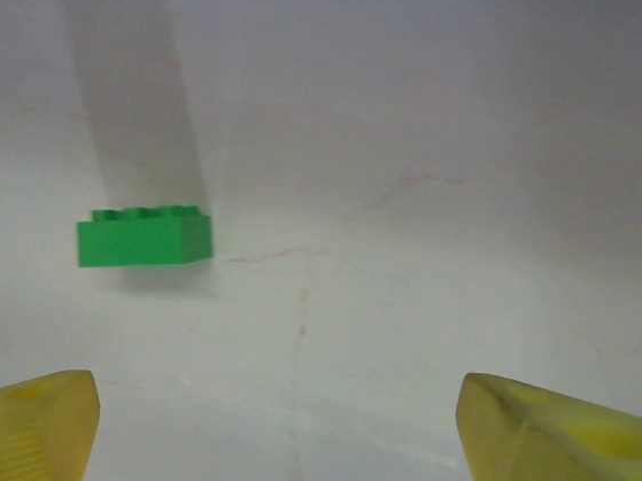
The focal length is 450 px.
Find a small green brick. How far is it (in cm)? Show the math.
Pixel: (163, 235)
Endpoints: (78, 240), (210, 233)
Apparent span = sqrt((210 - 78)**2 + (240 - 233)**2) = 132 px
Actual span ~ 5.4 cm
Depth = focal length * actual span / apparent span = 450 * 5.4 / 132 = 18.4 cm
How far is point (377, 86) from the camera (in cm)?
18.3
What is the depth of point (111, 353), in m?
0.221
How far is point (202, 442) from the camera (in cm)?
21.0
